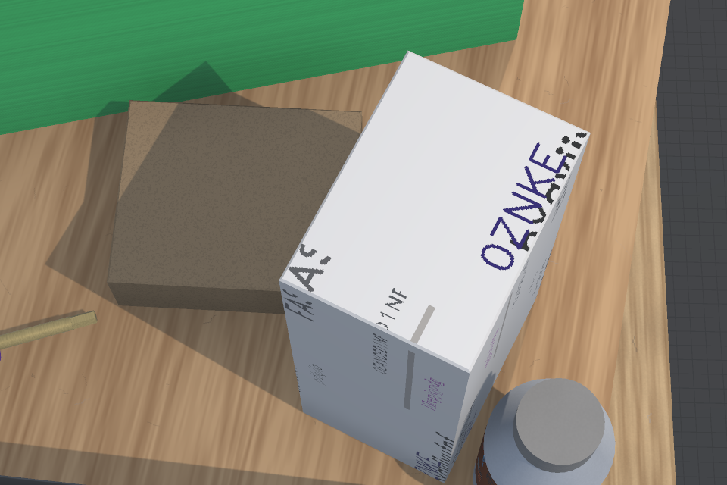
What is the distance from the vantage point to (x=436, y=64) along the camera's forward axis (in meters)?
0.471

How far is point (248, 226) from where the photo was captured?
1.960ft

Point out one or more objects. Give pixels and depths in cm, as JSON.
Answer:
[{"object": "box", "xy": [426, 261], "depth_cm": 44.8}]

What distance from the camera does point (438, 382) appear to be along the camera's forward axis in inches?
18.17

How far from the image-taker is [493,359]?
1.713 feet

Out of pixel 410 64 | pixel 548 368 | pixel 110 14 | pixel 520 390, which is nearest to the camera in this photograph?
pixel 410 64

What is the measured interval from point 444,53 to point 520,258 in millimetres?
230

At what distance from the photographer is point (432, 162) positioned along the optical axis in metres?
0.459

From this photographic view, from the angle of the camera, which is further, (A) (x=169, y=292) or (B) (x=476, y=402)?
(A) (x=169, y=292)

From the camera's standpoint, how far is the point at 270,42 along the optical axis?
0.618 meters

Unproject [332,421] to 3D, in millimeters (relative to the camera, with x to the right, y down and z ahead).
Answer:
(-12, 72, 590)

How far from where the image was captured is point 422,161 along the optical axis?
0.460m

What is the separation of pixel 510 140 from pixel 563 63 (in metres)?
0.206

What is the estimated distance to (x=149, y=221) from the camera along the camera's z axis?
59.8cm

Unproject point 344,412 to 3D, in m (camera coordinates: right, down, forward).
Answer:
(-0.007, 0.065, 0.565)

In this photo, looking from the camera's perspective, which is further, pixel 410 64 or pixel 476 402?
pixel 476 402

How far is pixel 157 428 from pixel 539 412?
0.580 feet

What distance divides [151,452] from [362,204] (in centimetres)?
19.3
